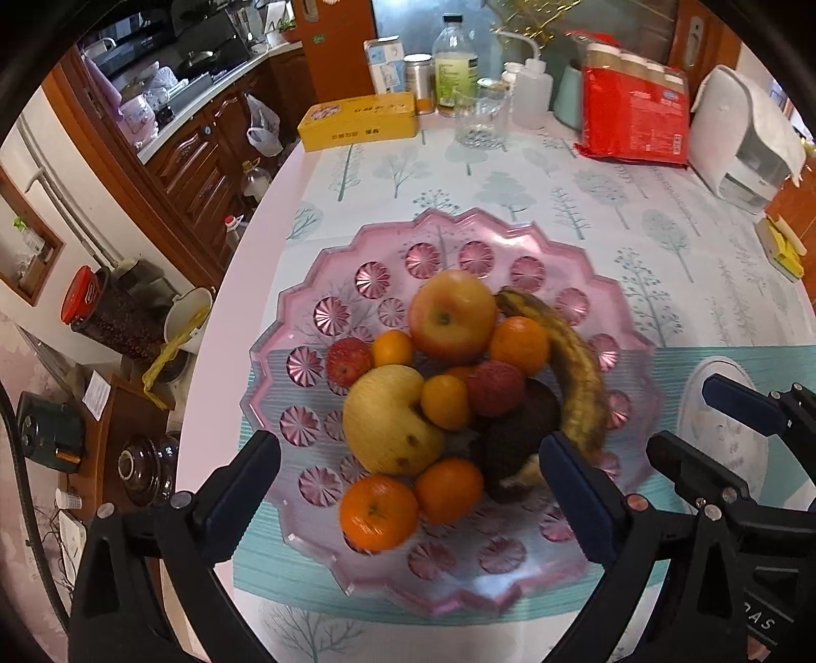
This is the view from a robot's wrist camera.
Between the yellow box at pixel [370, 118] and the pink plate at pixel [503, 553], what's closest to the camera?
The pink plate.
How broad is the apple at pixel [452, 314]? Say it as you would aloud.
Six centimetres.
